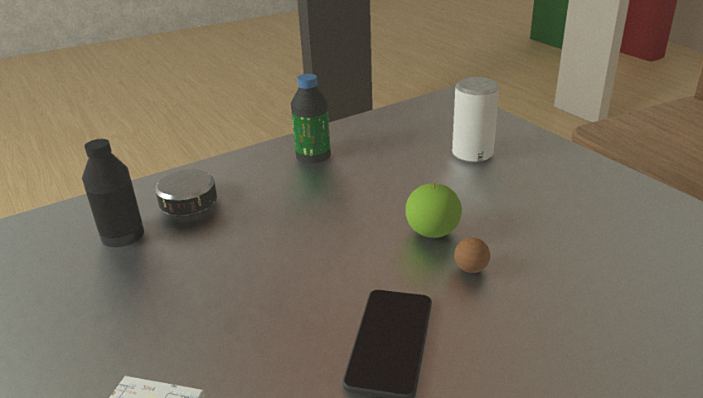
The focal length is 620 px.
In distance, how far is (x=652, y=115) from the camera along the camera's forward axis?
58.21 inches

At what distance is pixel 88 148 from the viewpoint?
2.557 ft

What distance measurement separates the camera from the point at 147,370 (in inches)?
25.47

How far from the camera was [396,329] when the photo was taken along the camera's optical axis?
26.42 inches

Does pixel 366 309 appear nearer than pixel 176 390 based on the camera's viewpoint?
No

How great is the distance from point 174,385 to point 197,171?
451mm

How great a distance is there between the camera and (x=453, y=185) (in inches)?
37.00

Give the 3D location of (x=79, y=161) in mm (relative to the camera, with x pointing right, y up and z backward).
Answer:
(-1049, 146, -2407)

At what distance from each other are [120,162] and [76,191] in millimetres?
1552

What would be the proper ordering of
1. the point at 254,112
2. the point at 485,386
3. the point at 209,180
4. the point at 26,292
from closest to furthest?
1. the point at 485,386
2. the point at 26,292
3. the point at 209,180
4. the point at 254,112

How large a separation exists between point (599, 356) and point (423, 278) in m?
0.215

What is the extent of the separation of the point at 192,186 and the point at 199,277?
0.172 m

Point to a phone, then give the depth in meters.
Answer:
(389, 345), 0.652 meters

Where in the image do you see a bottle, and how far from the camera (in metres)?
(310,121), 0.978 metres

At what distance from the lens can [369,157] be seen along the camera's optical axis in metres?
1.028

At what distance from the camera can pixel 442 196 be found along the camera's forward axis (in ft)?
2.599

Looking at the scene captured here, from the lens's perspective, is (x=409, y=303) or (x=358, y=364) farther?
(x=409, y=303)

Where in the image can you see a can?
[186,192]

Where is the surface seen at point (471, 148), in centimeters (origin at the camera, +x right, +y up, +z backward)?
(18.8, 8.0, -98.0)

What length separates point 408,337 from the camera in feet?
2.168
